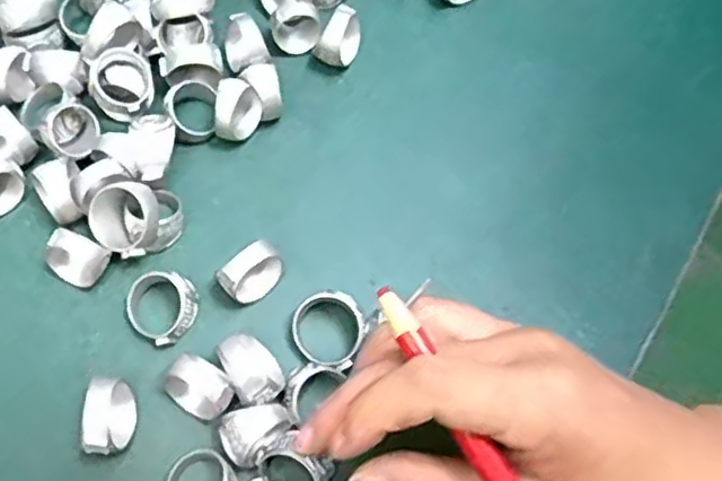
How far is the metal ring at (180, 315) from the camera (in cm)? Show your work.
Edges: (161, 271), (161, 347)
Real span ≈ 3.0 cm
Span in pixels = 347 - 271 = 76 px
Focal length ≈ 740 px
Distance = focal length * real span / span in pixels = 740 * 3.0 / 76 = 29.2 cm
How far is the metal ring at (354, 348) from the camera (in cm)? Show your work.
Edges: (338, 290), (338, 369)
Real span ≈ 3.0 cm
Span in pixels = 369 - 290 = 79 px
Distance = focal length * real span / span in pixels = 740 * 3.0 / 79 = 28.1 cm
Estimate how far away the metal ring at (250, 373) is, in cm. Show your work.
Edges: (233, 334), (271, 402)
Real span ≈ 2.9 cm
Span in pixels = sqrt((271 - 233)^2 + (402 - 334)^2) = 78 px
Distance = focal length * real span / span in pixels = 740 * 2.9 / 78 = 27.5 cm
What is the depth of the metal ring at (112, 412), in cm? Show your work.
Edges: (107, 377), (107, 456)
Real span ≈ 2.8 cm
Span in pixels = 456 - 377 = 79 px
Distance = focal length * real span / span in pixels = 740 * 2.8 / 79 = 26.2 cm
